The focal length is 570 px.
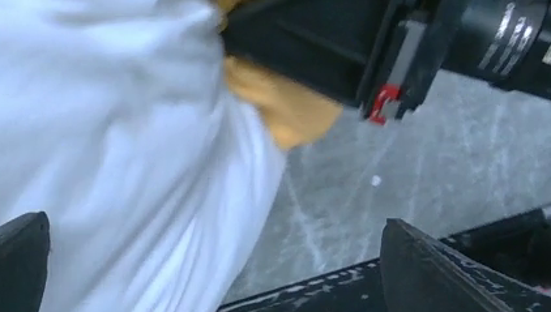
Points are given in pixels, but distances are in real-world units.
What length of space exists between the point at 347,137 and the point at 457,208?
15.4 cm

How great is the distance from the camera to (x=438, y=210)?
1.886ft

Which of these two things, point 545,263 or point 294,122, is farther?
point 545,263

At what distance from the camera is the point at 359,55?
0.26 m

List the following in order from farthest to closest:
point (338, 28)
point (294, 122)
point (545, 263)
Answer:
1. point (545, 263)
2. point (294, 122)
3. point (338, 28)

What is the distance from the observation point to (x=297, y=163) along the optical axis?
0.50 meters

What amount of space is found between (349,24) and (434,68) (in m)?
0.04

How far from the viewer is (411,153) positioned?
55.6 centimetres

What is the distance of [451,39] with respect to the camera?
0.23m

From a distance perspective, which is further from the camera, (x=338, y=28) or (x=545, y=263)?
(x=545, y=263)

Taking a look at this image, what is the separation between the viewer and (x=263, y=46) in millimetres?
269

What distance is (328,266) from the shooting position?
51.6 centimetres

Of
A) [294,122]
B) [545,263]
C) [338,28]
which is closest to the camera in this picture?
[338,28]

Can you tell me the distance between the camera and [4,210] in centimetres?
18.8

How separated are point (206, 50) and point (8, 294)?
0.15 meters

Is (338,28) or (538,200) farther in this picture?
(538,200)

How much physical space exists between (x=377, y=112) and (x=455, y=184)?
1.192 ft

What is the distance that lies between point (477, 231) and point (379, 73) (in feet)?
1.33

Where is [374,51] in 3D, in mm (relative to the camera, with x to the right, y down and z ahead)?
(42, -45, 247)

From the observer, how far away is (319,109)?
11.80 inches

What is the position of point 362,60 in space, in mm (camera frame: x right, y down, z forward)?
(38, -42, 254)

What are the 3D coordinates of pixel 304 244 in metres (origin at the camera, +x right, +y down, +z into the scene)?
(0.025, 0.079, 0.503)

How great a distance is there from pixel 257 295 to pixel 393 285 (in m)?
0.36
